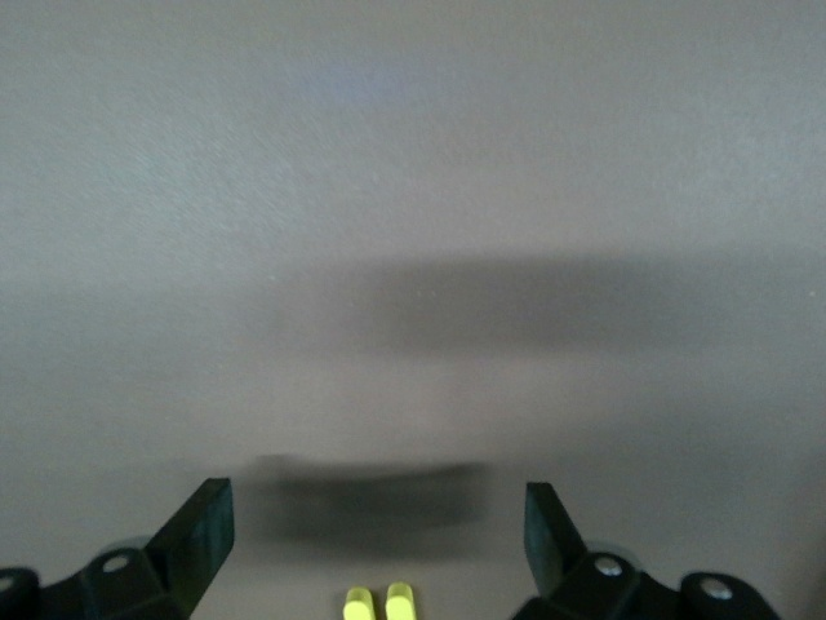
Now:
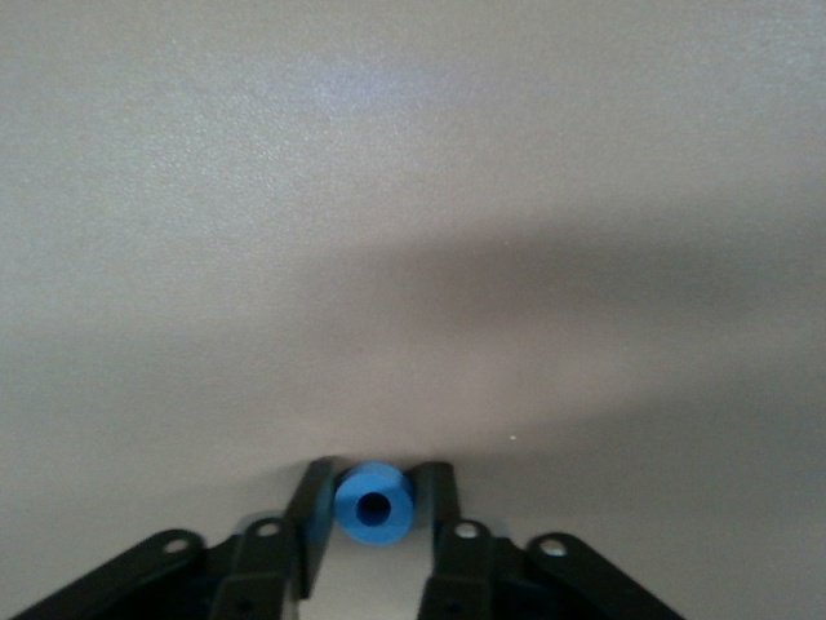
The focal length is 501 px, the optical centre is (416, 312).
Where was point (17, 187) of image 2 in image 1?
[57, 448]
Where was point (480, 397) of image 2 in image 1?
out of view
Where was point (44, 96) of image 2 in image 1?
[98, 381]
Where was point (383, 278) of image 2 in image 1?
[371, 569]
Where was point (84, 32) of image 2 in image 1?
[145, 339]
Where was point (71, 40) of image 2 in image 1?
[132, 343]
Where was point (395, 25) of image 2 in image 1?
[411, 382]
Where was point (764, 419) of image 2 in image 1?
out of view
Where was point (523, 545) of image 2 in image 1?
on the gripper
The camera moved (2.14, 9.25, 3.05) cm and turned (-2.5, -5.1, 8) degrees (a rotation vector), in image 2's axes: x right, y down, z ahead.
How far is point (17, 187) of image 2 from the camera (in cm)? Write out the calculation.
Same point in image 1: (57, 448)
Lens distortion: small
Corrected for the turn = (57, 448) rotated by (2.5, 5.1, -8) degrees = (143, 460)
Disparity in y = 460 - 187 = 273 px
Pixels from centre = 460 - 312 = 148 px
Depth = (focal length × move down - pixels from centre × move ahead) / disparity = (501 × 9.25 - 148 × 3.05) / 273 = (4634.25 - 451.4) / 273 = 4182.85 / 273 = 15.3 cm
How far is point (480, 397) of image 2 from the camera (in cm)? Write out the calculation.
Same point in image 1: out of view, so can't triangulate
Depth by eye ≈ 15.2 cm
